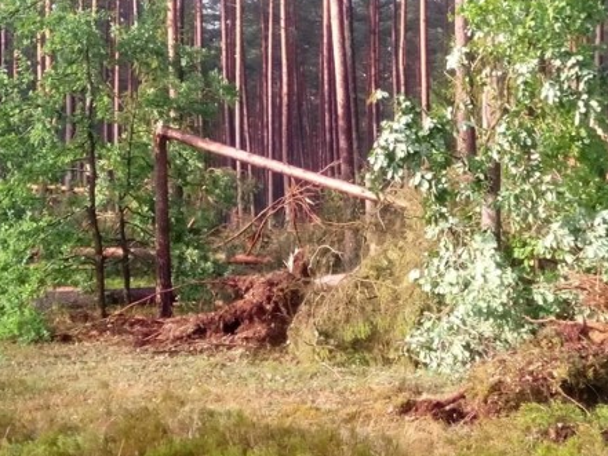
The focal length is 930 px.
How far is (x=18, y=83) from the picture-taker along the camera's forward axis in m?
13.0

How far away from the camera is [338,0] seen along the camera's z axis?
1477cm

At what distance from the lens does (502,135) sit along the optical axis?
8.83m

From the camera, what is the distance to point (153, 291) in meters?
14.5

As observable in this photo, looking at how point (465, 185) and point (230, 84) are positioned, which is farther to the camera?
point (230, 84)

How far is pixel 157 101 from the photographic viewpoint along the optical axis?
13.1m

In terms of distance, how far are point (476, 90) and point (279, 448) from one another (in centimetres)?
486

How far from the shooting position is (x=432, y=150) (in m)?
8.92

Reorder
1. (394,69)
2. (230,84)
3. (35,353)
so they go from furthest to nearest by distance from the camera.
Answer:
(394,69), (230,84), (35,353)

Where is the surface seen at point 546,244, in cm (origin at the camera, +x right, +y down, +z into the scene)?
(226, 15, 879)

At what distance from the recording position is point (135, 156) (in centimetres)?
1358

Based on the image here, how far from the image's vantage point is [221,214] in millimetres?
15429

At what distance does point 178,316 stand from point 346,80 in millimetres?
4817

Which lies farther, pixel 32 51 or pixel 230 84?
pixel 32 51

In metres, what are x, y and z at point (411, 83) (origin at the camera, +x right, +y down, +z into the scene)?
(4.28, -5.78, 37.12)

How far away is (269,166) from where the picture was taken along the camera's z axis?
12099 mm

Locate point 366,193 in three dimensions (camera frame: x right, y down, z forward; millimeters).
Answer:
(745, -416, 11220)

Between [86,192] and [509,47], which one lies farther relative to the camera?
[86,192]

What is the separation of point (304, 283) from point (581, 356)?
4591mm

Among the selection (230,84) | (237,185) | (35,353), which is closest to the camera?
(35,353)

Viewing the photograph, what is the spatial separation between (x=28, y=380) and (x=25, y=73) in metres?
5.29

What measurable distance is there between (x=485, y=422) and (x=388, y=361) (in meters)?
2.95

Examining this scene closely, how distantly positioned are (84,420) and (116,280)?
9894mm
